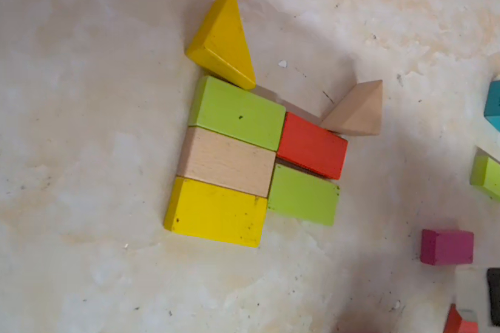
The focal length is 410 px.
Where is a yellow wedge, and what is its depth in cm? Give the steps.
Pixel: (223, 40)
Endpoints: (185, 53), (246, 38)
Apparent size = √((246 − 185)² + (53 − 38)²) = 63 px
Real size ≈ 3.8 cm
Distance = focal length × real size / apparent size = 410 × 3.8 / 63 = 24.7 cm
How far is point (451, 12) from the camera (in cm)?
41.4
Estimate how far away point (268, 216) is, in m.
0.287
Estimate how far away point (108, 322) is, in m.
0.227
